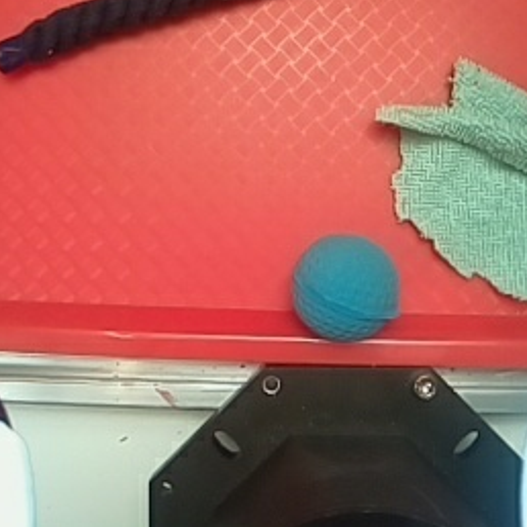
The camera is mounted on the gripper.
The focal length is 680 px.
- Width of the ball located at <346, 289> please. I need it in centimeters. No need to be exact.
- 4 centimetres.
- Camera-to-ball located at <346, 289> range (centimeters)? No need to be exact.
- 25 centimetres.
